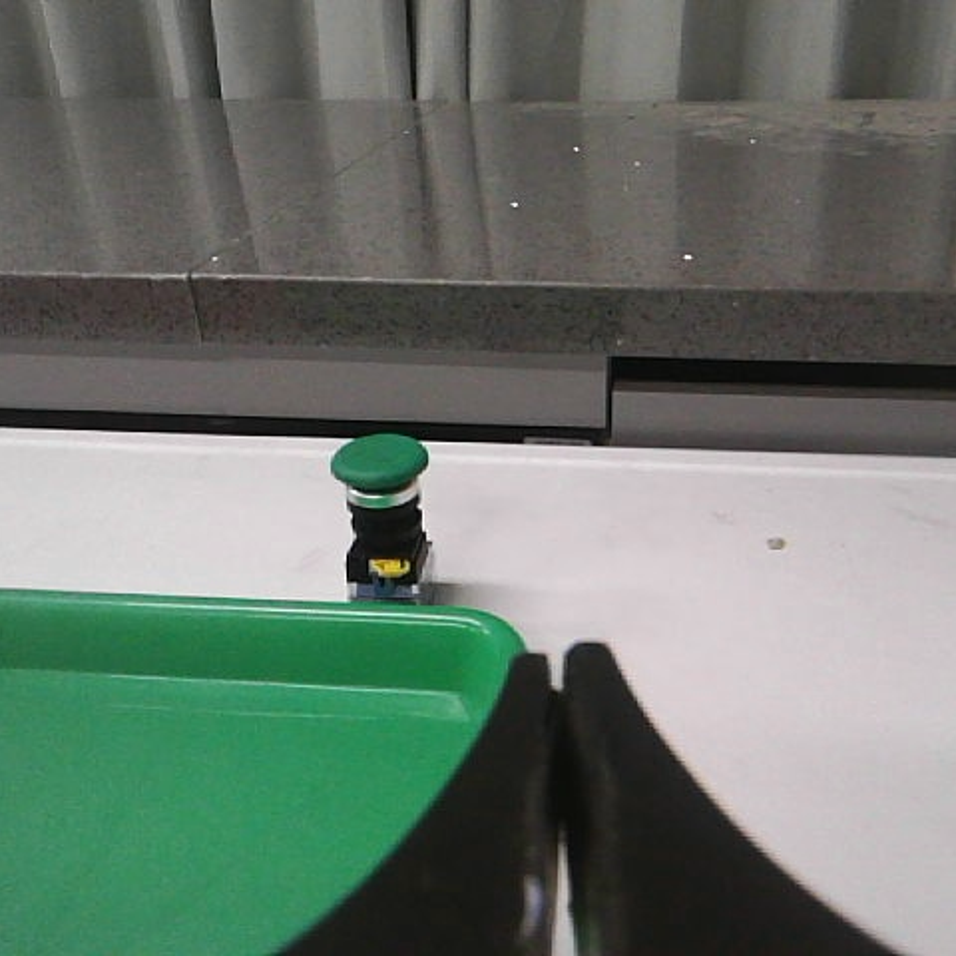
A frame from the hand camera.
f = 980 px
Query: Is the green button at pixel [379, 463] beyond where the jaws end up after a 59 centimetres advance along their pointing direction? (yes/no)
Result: No
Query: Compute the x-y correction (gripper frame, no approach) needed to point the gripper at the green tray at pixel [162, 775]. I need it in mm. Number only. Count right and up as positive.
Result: (-139, -153)
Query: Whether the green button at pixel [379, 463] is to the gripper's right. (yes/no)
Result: No
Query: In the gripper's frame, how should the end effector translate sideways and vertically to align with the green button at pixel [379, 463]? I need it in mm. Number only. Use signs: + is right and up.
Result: (-72, -66)
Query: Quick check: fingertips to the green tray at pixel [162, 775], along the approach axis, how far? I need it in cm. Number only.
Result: 18.2
